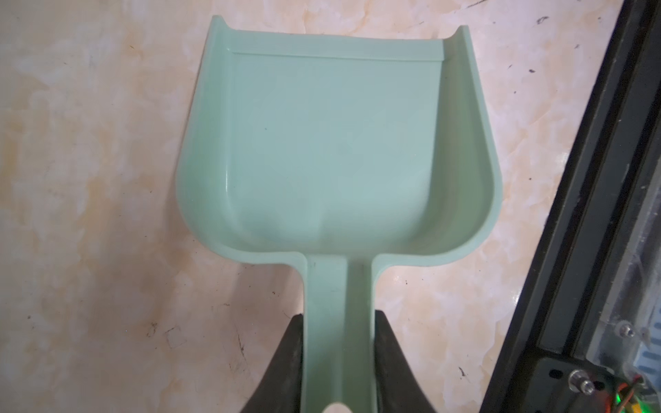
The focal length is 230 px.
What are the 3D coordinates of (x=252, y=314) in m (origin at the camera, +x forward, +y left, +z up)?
(0.156, 0.055, -0.073)

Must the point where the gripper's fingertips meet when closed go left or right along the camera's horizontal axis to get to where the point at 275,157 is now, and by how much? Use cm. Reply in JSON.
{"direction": "left", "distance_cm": 3.1}

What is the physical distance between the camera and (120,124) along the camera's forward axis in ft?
0.462

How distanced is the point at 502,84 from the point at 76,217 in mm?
286

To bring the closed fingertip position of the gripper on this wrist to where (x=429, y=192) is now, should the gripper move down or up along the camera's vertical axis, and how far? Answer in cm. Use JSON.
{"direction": "up", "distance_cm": 5.4}

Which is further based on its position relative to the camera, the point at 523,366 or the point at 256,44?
the point at 523,366

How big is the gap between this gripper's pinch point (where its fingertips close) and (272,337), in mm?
85

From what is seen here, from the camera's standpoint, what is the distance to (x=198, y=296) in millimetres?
153

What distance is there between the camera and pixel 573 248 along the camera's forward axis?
0.168 m

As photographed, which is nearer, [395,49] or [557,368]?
[395,49]

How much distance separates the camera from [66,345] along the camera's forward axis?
0.149m

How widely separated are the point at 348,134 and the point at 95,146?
0.506 ft

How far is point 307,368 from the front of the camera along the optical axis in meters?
0.072

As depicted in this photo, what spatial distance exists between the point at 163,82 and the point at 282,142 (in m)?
0.084

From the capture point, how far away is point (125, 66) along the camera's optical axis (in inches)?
5.45

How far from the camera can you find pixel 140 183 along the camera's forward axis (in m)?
0.144

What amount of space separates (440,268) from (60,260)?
0.247m

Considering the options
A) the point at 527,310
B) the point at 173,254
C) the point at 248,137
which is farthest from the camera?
the point at 527,310

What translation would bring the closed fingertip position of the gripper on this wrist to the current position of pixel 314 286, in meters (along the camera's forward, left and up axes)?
(-0.016, 0.005, 0.023)

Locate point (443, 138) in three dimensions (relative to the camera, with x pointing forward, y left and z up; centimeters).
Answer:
(12.8, -6.1, 3.1)

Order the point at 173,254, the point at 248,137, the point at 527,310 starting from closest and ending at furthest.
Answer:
the point at 248,137
the point at 173,254
the point at 527,310

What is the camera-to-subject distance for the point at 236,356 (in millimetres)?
158

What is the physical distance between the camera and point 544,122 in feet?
0.526

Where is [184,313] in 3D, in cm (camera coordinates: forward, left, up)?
(15.3, 9.9, -7.1)

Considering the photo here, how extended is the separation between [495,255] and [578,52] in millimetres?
142

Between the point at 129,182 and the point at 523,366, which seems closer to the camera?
the point at 129,182

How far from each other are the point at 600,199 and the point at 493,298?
102 mm
